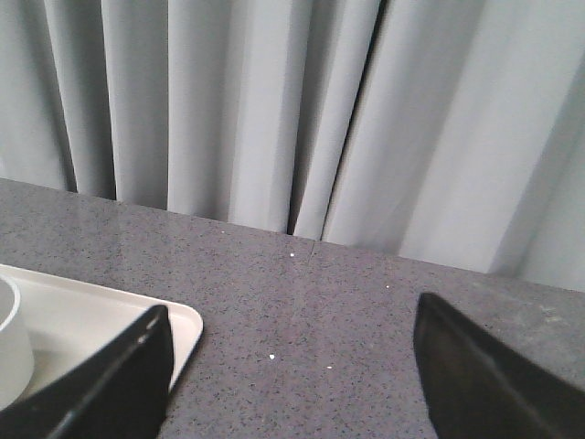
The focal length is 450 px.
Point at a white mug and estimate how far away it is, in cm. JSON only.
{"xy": [16, 361], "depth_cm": 36.5}
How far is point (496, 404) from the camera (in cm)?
7.3
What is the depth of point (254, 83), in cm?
58.4
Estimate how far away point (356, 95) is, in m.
0.568
